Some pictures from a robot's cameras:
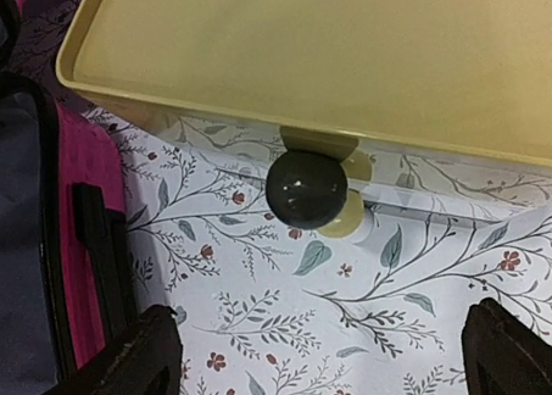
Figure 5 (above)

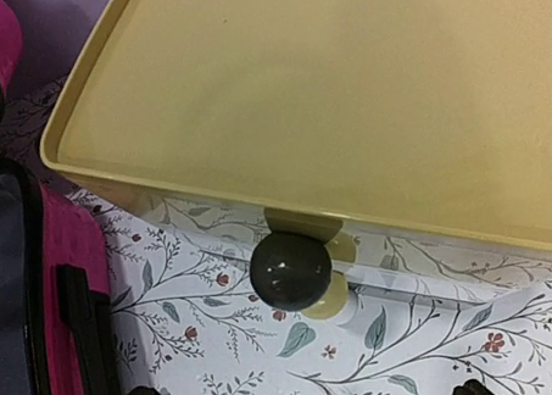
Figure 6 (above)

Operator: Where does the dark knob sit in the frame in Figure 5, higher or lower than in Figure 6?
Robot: higher
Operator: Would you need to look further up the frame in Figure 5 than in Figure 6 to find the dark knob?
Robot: yes
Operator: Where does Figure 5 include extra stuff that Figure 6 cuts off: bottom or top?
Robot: bottom
